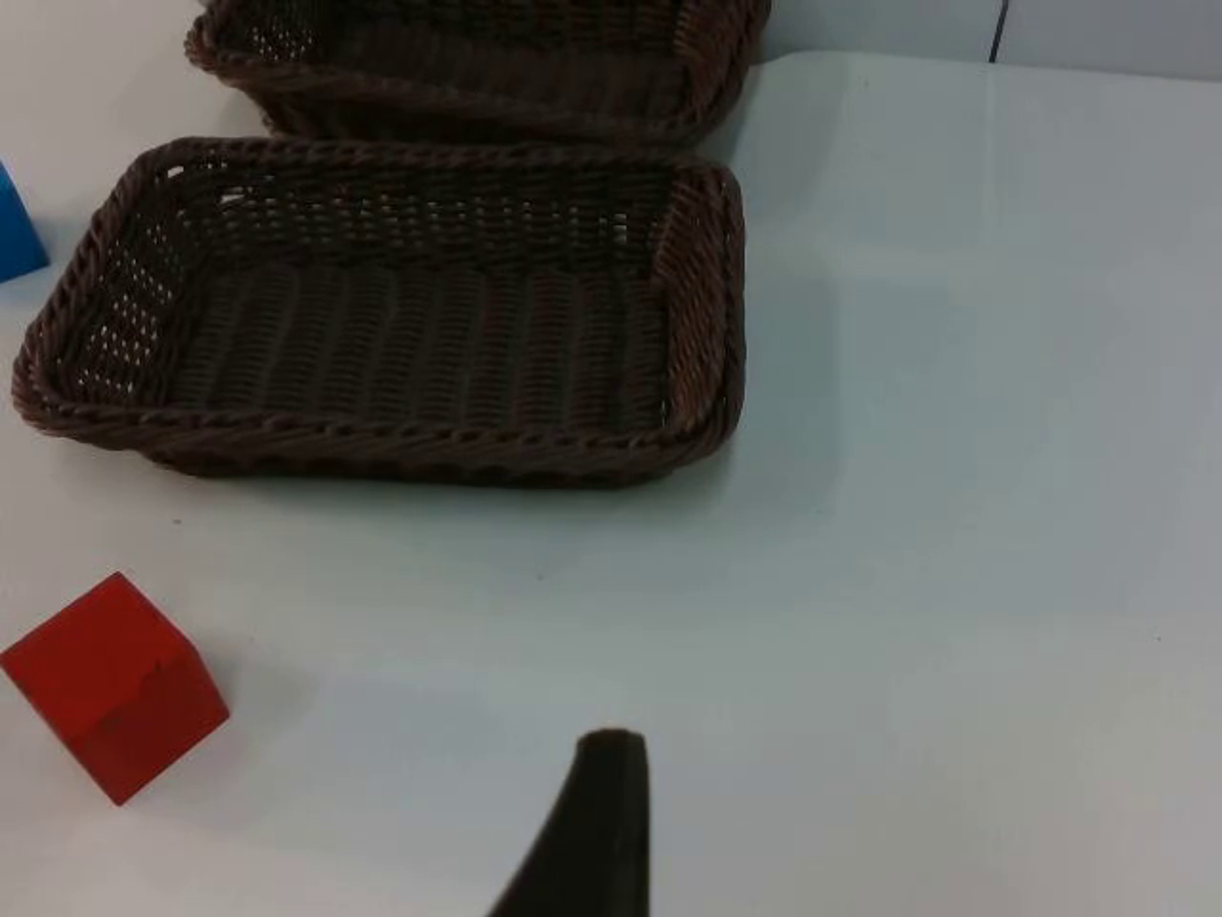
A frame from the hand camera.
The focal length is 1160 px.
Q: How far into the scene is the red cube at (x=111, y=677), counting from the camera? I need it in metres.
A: It's 0.397m away.
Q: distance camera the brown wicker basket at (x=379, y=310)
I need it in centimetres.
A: Somewhere near 56.3cm.
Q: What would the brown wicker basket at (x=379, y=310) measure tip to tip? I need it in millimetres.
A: Around 293mm, longest side.
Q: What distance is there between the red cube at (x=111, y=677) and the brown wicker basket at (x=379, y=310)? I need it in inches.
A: Roughly 9.1in.
